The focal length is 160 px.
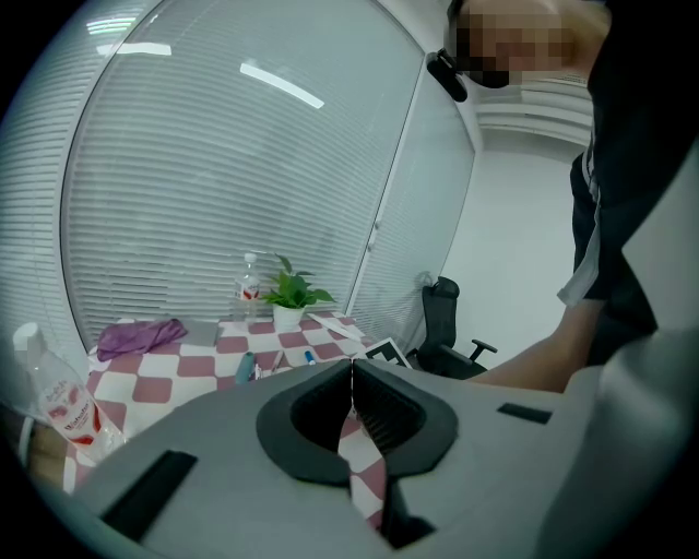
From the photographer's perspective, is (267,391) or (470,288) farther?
(470,288)

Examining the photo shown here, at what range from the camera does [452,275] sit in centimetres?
152.3

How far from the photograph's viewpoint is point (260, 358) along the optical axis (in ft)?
1.203

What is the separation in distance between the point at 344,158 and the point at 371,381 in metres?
0.686

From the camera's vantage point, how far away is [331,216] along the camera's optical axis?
1.993ft

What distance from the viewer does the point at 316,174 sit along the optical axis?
50.7 centimetres

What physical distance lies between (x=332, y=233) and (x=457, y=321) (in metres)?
1.535

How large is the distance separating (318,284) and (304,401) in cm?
63.1

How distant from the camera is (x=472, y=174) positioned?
1398mm

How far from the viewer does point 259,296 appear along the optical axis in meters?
0.457

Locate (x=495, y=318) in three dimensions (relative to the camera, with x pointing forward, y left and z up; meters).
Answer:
(1.228, -1.344, -0.379)

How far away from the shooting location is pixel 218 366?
293mm

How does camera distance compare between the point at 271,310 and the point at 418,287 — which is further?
the point at 418,287

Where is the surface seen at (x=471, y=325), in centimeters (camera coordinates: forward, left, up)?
(136.6, -116.9, -47.0)

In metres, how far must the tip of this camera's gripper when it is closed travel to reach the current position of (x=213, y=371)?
0.384

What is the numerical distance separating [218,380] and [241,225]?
414 mm

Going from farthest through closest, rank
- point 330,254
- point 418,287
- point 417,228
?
point 418,287 → point 417,228 → point 330,254

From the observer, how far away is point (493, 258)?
4.200ft

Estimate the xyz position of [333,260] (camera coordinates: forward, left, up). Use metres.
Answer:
(0.688, 0.073, 0.073)

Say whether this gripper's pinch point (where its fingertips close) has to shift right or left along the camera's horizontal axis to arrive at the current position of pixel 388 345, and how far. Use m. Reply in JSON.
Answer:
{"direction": "right", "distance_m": 0.049}

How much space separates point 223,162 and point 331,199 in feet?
1.224

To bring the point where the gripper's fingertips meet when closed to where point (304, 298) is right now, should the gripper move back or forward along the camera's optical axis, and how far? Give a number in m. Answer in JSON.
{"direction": "forward", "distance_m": 0.399}

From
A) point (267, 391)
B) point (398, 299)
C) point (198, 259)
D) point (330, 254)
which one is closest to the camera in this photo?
point (267, 391)

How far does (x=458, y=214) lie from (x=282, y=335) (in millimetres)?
1791

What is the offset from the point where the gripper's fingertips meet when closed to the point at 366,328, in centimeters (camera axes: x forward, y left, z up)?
(92.2, -9.1, -27.1)

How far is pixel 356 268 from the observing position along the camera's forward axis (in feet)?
2.578

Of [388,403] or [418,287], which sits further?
[418,287]
